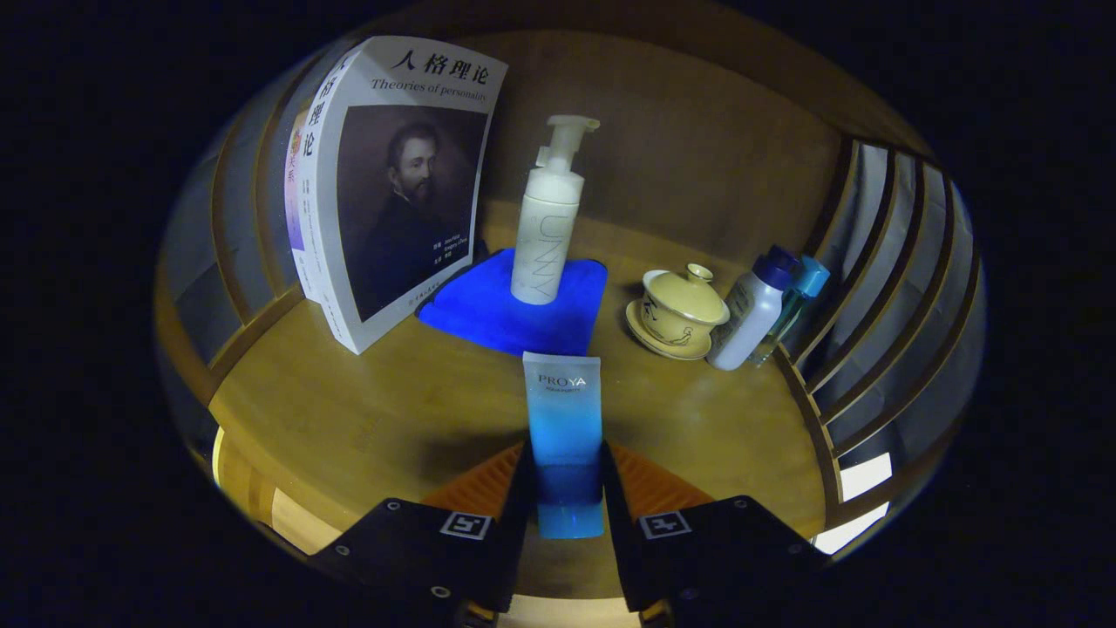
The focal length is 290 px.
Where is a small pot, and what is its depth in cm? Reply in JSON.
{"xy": [683, 308], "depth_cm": 19.5}
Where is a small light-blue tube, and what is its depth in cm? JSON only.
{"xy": [568, 454], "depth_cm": 12.1}
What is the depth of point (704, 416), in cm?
18.5
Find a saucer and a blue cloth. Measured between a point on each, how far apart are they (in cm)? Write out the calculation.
Saucer: pixel (691, 351), depth ≈ 22.0 cm
Blue cloth: pixel (474, 310), depth ≈ 20.8 cm
Offset across the image ≈ 17.7 cm
Depth offset = 22.0 - 20.8 = 1.2 cm
Distance = √(offset across the image² + depth offset²) = √(17.7² + 1.2²) = 17.7 cm
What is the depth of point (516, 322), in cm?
20.7
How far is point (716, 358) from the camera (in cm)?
22.5
